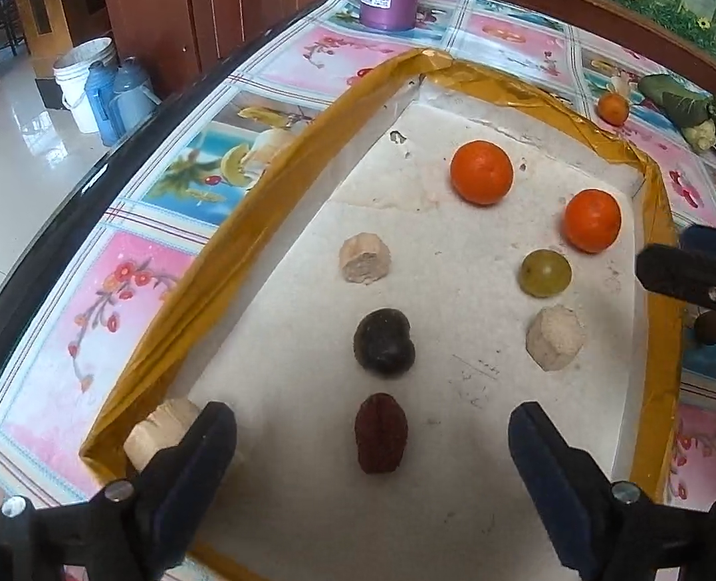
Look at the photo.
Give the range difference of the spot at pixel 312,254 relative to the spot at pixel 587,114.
That's about -0.117 m.

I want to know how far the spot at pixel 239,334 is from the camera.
Roughly 0.169 m from the viewpoint.

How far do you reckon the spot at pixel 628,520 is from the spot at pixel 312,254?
Just about 0.168 m.

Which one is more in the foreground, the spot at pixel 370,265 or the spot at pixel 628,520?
The spot at pixel 628,520.

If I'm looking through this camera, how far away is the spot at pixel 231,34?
1.187 m from the camera.

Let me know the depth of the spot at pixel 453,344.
Depth: 0.174 m.

